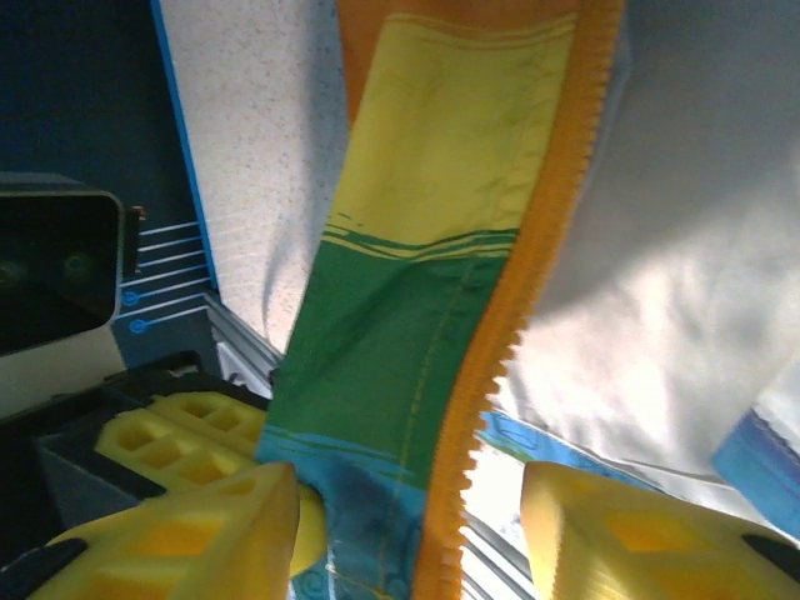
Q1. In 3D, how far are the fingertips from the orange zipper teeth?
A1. 0.062 m.

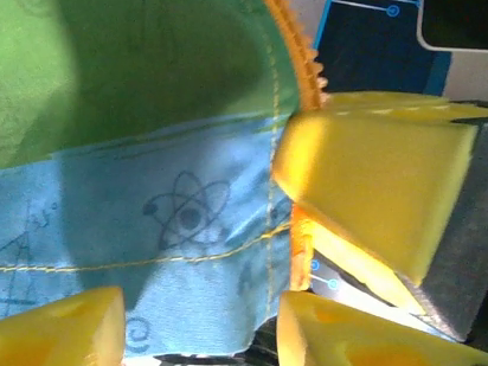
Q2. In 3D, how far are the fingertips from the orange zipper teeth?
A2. 0.059 m.

